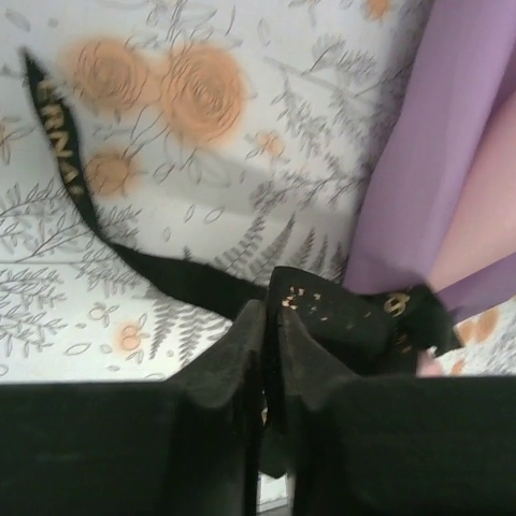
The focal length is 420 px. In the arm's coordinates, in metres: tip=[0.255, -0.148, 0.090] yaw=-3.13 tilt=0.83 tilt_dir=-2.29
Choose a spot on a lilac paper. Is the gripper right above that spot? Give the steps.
Lilac paper: pixel (472, 59)
Spot straight below the gripper: (179, 259)
Error right in the image ≈ 0.140 m
Error up in the image ≈ 0.096 m
Image right, in the arm's axes = (cos(yaw), sin(yaw)) = (cos(-3.13), sin(-3.13)) = (-1.000, -0.012)
Image up, in the arm's axes = (-sin(yaw), cos(yaw)) = (0.012, -1.000)
Move = error right × image right + error up × image up = 0.140 × (-1.000, -0.012) + 0.096 × (0.012, -1.000) = (-0.139, -0.098) m
New position = tip + move = (0.255, -0.148) + (-0.139, -0.098) = (0.116, -0.246) m
Distance to move = √((-0.139)² + (-0.098)²) = 0.170 m
Lined up (within 0.02 m)? 0.170 ≥ 0.02, so no
